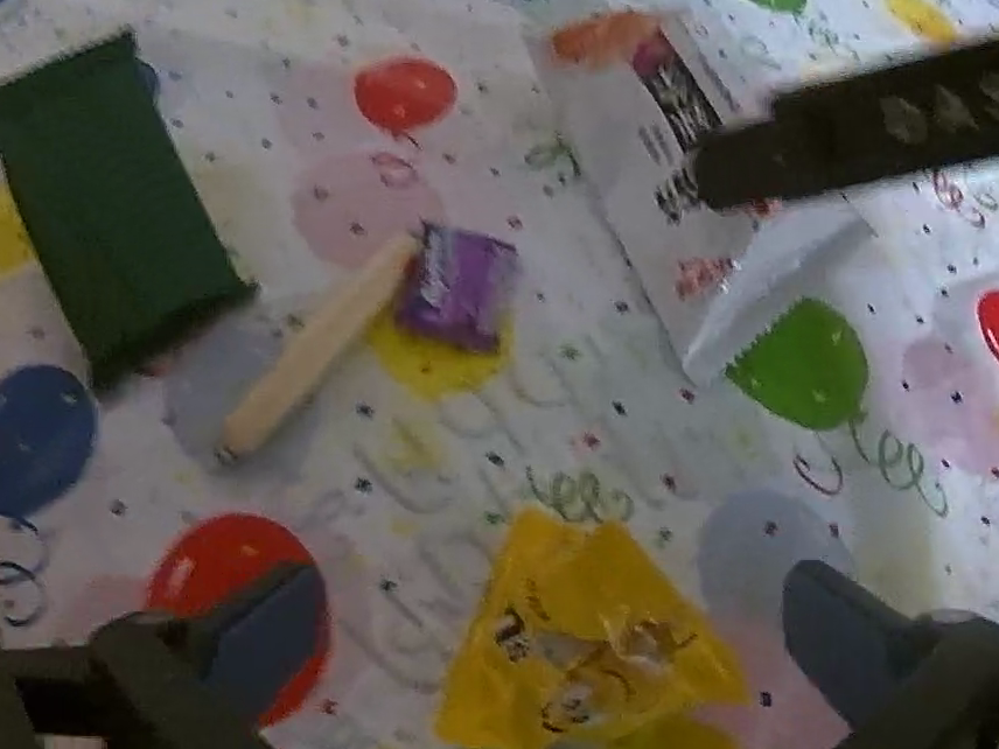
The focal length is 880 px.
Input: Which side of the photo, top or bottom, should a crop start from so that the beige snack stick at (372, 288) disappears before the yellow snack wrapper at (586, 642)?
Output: Top.
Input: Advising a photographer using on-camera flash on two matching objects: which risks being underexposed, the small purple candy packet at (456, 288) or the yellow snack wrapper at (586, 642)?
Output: The small purple candy packet.
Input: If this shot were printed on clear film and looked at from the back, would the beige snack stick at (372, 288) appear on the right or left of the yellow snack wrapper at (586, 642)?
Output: Right.
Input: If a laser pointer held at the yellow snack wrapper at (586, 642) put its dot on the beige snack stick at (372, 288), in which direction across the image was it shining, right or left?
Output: Left.
